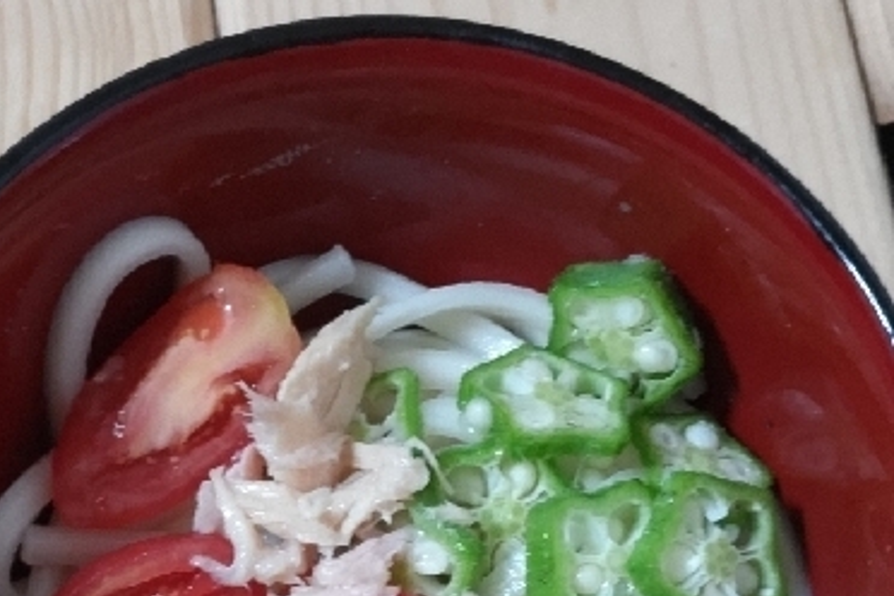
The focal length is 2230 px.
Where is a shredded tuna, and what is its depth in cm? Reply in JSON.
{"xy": [316, 505], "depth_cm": 31.5}
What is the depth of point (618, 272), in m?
0.322
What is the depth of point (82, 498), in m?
0.316
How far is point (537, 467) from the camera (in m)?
0.322
